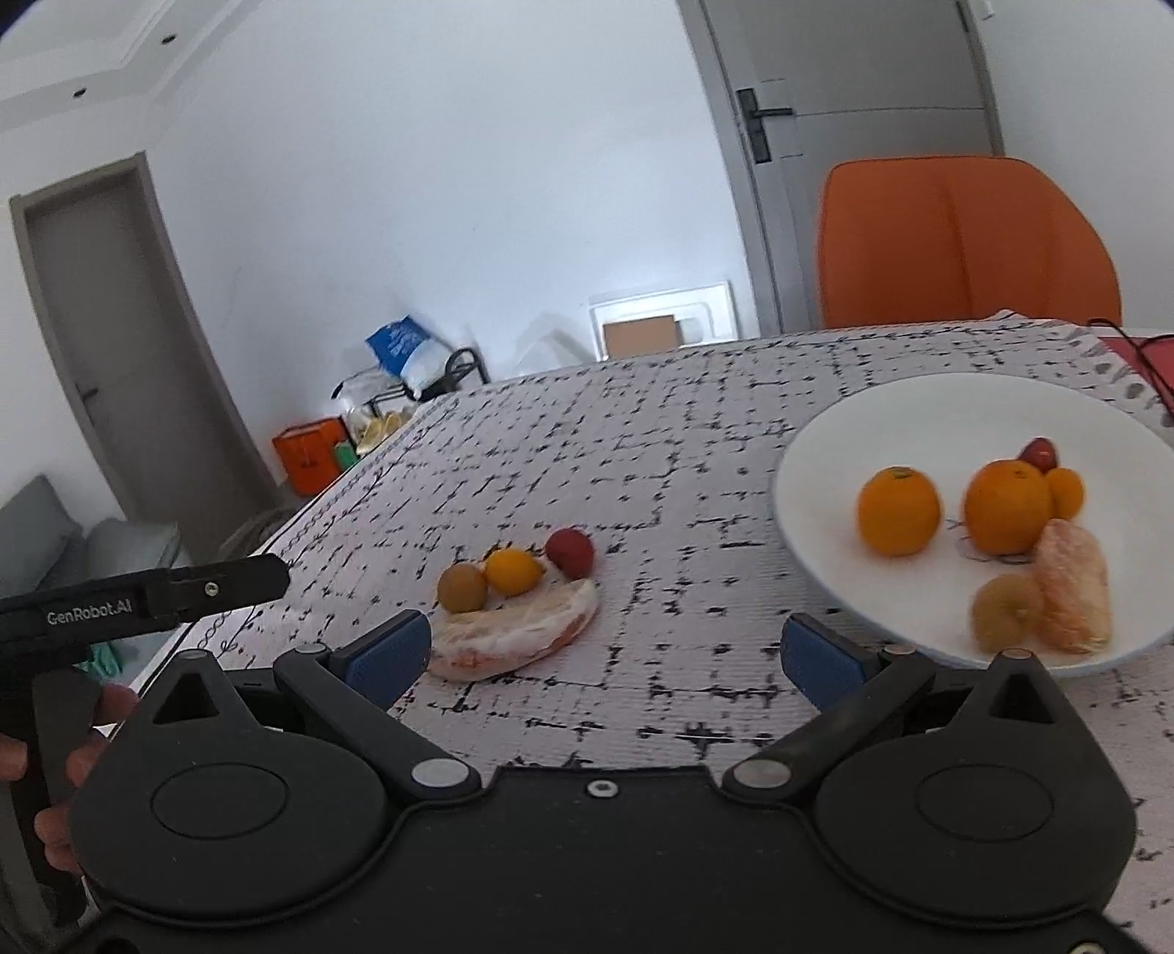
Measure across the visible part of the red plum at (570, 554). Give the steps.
True size ≈ 2.4 cm
Edge pixels: (545, 554), (595, 554)
Size in pixels = 595 - 545 = 50 px
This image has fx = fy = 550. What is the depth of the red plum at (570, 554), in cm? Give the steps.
Distance = focal length × true size / size in pixels = 550 × 2.4 / 50 = 26.4 cm
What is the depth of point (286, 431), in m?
2.337
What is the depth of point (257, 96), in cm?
149.5
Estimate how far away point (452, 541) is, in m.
0.312
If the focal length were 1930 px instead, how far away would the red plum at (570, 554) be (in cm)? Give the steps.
Distance = focal length × true size / size in pixels = 1930 × 2.4 / 50 = 92.6 cm
